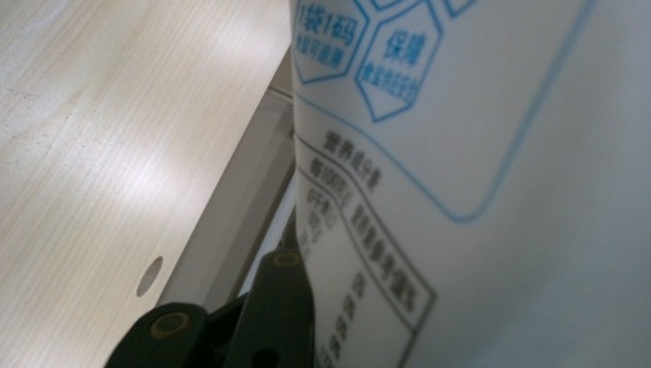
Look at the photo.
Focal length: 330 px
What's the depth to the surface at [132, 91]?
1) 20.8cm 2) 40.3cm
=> 1
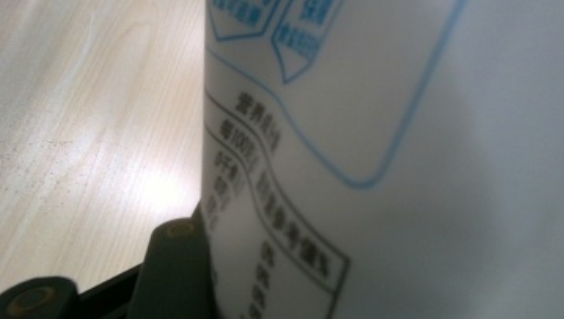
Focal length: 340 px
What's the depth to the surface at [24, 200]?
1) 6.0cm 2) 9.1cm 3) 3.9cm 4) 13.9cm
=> 4
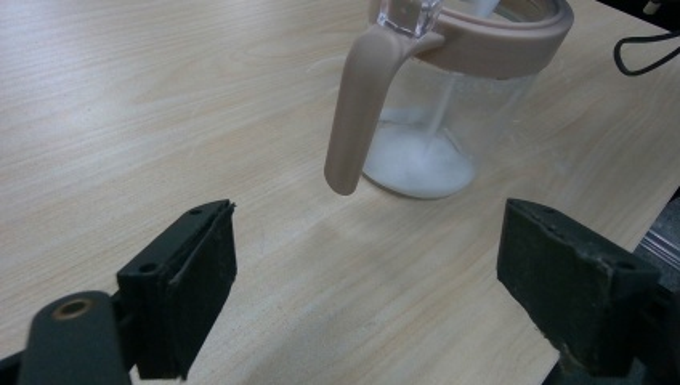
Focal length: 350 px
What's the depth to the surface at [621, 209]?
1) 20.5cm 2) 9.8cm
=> 1
